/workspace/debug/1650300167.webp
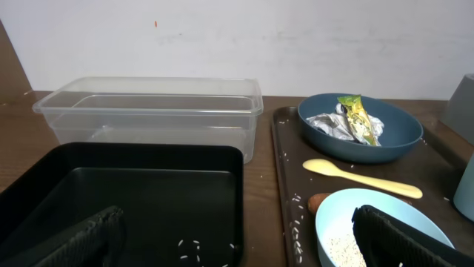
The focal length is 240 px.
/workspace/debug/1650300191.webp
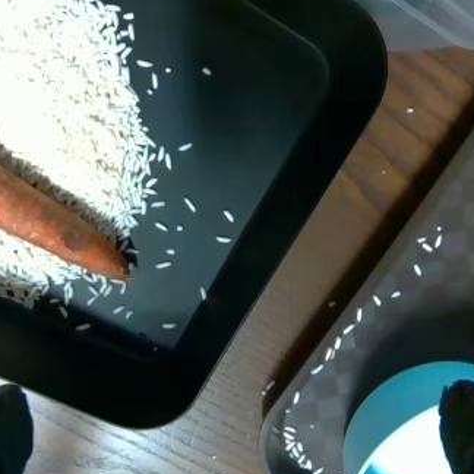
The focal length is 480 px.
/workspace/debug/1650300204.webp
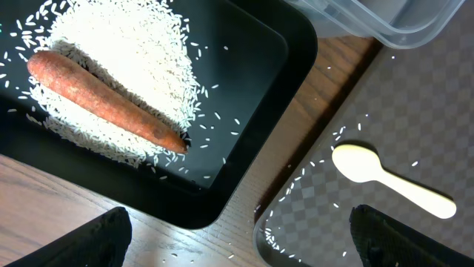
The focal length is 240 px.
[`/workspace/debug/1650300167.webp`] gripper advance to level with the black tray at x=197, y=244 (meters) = 0.11
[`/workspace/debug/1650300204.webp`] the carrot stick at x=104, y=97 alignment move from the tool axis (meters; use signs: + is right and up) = -0.10, 0.02
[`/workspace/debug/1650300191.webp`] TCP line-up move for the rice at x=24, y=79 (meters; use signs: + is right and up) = -0.08, 0.05
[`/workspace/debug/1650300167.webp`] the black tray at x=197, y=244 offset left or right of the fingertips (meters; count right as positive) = -0.04
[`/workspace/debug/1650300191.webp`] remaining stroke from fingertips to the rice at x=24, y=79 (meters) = 0.13
